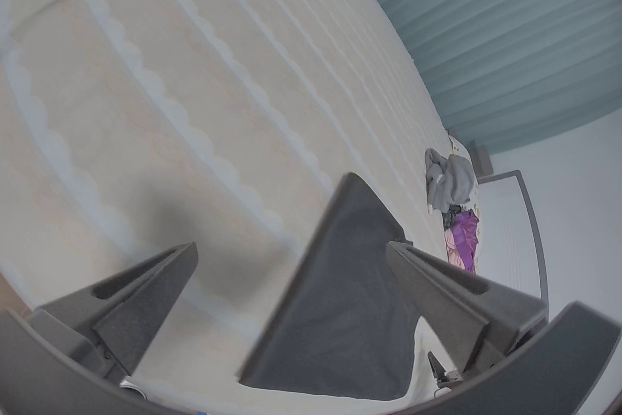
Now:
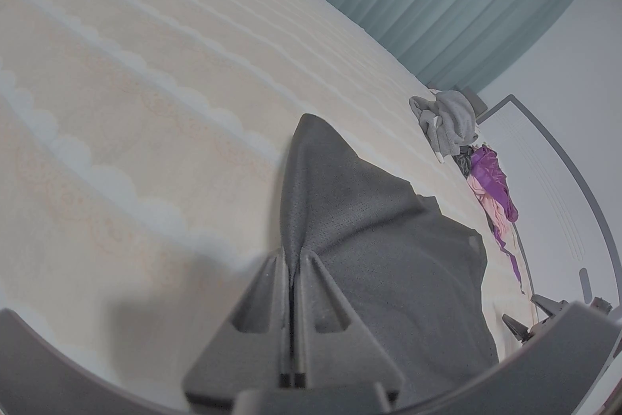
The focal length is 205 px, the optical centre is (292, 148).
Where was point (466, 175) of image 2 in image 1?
[445, 228]
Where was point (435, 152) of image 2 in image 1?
[428, 203]
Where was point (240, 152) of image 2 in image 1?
[315, 185]
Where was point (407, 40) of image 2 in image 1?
[448, 83]
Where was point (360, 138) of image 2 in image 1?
[380, 184]
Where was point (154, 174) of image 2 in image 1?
[272, 194]
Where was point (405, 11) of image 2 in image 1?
[456, 56]
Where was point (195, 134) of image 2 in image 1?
[295, 169]
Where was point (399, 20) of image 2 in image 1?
[447, 61]
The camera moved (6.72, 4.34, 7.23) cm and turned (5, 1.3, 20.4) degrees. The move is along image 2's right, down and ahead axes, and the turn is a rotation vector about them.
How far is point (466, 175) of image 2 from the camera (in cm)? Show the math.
In image 1: (445, 228)
Lens distortion: too large to triangulate
Depth by eye: about 47.5 cm
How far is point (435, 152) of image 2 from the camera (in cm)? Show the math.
In image 1: (428, 203)
Lens distortion: too large to triangulate
Depth by eye: about 38.6 cm
